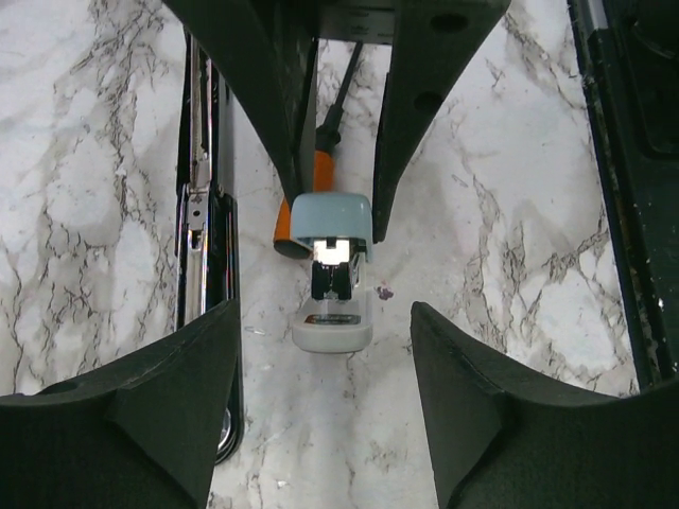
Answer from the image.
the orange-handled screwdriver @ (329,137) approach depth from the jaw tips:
154 mm
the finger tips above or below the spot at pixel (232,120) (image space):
below
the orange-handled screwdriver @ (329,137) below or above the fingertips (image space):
above
